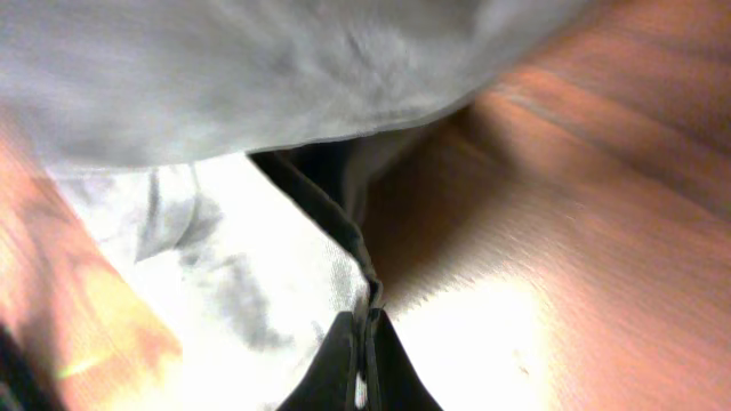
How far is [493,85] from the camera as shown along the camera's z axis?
138 millimetres

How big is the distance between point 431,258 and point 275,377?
0.384 ft

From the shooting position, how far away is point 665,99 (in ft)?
0.375

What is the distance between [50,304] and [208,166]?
10.70 inches

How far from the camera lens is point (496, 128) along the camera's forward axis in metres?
0.139

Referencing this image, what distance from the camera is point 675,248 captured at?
0.117m

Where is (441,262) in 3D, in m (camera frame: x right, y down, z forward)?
(0.033, 0.024, 0.156)

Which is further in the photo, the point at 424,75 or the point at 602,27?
the point at 424,75

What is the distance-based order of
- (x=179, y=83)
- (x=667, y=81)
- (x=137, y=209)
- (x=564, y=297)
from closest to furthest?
(x=667, y=81) → (x=564, y=297) → (x=179, y=83) → (x=137, y=209)

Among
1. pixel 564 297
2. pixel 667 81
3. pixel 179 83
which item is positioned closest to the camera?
pixel 667 81

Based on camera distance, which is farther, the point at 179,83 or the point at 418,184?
the point at 179,83

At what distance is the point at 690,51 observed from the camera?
0.363 ft

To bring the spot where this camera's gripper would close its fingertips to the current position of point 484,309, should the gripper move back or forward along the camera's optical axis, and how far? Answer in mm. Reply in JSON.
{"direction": "forward", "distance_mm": 54}

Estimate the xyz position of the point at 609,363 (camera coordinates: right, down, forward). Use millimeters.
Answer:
(87, 56, 130)

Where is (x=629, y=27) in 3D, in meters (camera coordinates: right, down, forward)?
(0.085, -0.056, 0.117)

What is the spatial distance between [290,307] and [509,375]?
4.21 inches

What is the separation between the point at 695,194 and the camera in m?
0.114

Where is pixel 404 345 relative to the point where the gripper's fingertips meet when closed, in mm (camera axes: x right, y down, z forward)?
(20, 29, 73)

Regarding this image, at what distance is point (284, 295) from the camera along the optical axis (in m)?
0.193

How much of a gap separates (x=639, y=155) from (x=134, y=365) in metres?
0.346

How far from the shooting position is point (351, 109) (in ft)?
0.548

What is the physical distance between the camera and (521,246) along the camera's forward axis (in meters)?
0.140

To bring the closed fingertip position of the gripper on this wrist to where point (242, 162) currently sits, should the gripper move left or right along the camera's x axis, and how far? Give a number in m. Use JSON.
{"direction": "left", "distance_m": 0.064}

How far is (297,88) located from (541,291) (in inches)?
5.43

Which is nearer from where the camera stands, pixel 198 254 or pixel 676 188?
pixel 676 188

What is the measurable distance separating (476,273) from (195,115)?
0.170 meters

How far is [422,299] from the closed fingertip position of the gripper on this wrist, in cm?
7.2
